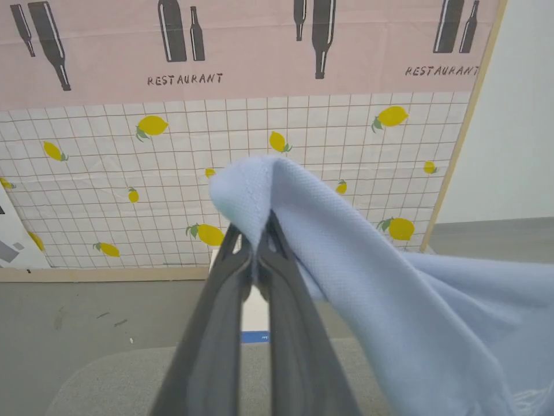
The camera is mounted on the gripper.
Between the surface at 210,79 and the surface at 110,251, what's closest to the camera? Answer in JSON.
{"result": "surface at 210,79"}
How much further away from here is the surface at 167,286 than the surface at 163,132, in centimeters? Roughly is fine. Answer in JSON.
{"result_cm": 28}
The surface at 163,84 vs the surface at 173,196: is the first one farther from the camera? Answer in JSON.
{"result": false}
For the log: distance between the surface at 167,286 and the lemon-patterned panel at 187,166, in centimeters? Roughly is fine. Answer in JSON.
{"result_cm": 47}
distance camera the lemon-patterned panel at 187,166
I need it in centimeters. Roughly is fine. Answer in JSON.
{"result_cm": 73}
